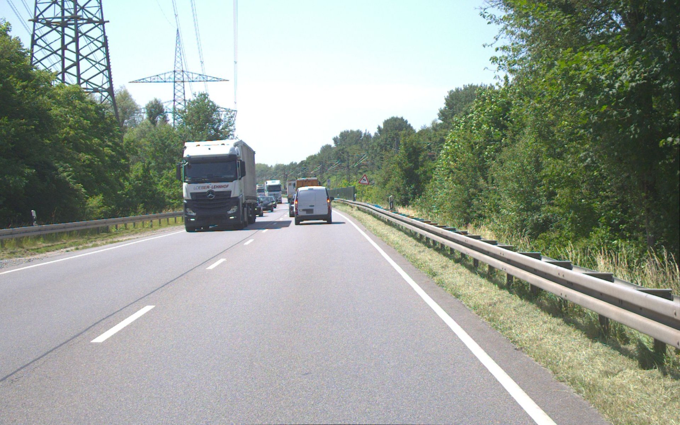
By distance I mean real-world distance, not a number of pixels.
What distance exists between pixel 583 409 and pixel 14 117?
169 ft

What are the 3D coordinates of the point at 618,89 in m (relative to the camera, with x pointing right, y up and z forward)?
(4.33, 1.82, 18.72)

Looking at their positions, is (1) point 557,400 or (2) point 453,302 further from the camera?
(2) point 453,302

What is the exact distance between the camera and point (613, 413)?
26.8 ft

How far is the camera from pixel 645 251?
953 inches

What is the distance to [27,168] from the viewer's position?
49592mm

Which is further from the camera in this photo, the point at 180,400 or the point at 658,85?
the point at 658,85

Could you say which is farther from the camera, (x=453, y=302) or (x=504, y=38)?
(x=504, y=38)

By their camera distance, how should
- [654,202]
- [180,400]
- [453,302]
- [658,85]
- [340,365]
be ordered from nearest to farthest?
[180,400], [340,365], [453,302], [658,85], [654,202]

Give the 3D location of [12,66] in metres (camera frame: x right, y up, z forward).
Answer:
(-15.34, 6.67, 57.30)

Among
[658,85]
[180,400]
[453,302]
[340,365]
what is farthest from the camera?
[658,85]

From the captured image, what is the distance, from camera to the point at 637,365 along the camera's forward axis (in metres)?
9.93

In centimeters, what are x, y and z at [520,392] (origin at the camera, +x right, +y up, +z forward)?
(140, -141, 931)

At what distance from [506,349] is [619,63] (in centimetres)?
877

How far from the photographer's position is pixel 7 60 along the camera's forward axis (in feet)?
186

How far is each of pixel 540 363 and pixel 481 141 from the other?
31.4m

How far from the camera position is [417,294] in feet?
58.1

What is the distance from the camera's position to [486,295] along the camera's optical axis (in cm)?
1678

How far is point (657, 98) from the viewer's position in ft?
65.8

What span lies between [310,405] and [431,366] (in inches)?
84.5

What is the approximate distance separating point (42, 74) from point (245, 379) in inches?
2269

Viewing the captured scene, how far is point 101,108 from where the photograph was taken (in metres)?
78.4

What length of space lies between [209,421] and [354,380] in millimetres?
2074
